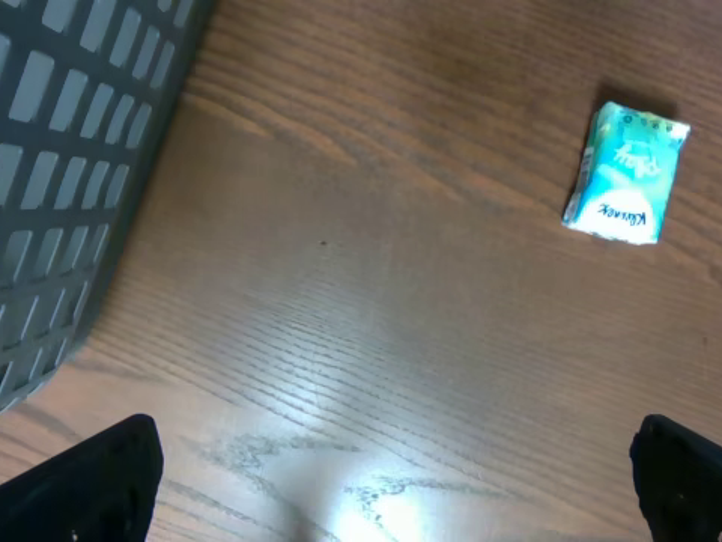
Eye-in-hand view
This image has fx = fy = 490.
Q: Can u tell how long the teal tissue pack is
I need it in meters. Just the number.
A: 0.075
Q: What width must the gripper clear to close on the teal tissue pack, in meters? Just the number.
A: 0.052
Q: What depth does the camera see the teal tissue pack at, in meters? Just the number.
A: 0.282
